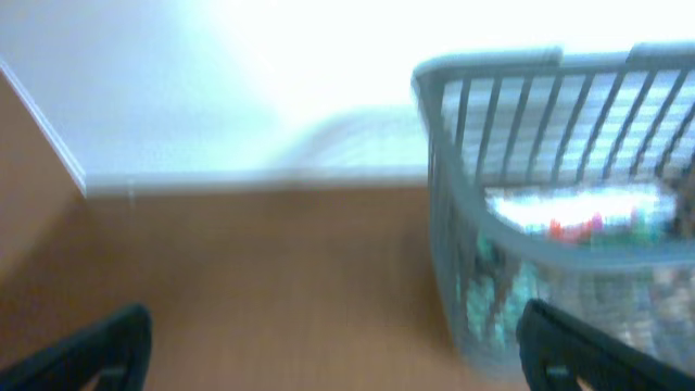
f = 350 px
please estimate depth for the point at [238, 98]
A: 0.868 m B: 0.592 m
B
please estimate depth for the point at [368, 79]
A: 0.566 m B: 1.050 m
A
please estimate depth for the point at [85, 40]
A: 0.531 m B: 0.793 m
A
please estimate depth for the point at [50, 61]
A: 0.190 m B: 0.325 m C: 0.554 m
C
please estimate depth for the point at [95, 281]
A: 0.526 m B: 0.367 m C: 0.256 m
A
